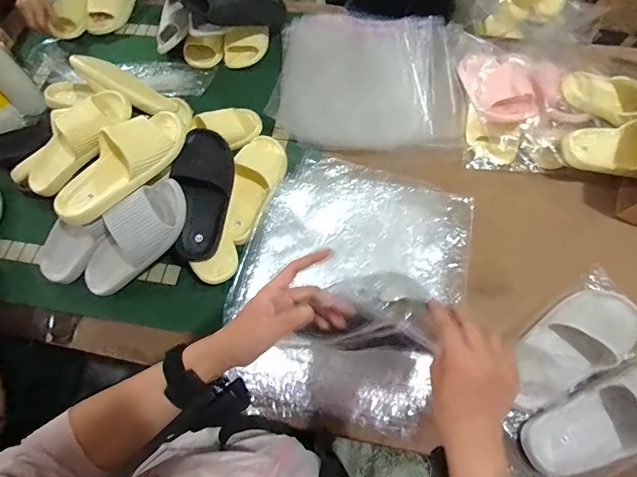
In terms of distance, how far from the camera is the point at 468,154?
81.3 centimetres

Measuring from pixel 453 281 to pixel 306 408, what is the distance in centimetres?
33.7

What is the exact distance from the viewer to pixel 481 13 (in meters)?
1.151

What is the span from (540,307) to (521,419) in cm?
18.7

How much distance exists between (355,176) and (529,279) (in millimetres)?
377

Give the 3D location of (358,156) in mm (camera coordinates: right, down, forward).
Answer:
(86, -179, 842)

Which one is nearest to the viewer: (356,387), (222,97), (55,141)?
(356,387)

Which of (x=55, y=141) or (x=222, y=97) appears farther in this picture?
(x=222, y=97)

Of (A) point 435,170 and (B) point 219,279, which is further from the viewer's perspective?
(A) point 435,170

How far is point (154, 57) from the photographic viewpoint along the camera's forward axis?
3.082ft

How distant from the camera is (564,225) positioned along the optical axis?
0.691 m

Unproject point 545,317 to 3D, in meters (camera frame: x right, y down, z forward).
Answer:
(0.390, 0.137, 0.667)

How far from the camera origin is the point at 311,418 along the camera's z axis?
2.104ft

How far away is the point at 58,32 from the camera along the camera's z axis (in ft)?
3.269

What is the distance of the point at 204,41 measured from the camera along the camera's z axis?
2.968 feet

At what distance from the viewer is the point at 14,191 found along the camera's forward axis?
0.785m

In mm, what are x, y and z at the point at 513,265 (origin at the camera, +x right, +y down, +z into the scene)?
(354, 50, 705)

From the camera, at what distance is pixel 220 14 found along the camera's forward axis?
0.858 metres

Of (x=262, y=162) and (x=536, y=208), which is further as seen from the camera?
(x=262, y=162)

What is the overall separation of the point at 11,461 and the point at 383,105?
83.7cm

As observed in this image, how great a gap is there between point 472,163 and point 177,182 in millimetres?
589

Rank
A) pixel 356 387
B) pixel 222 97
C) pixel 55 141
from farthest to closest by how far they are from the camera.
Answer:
pixel 222 97 > pixel 55 141 > pixel 356 387

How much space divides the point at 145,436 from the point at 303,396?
12.09 inches
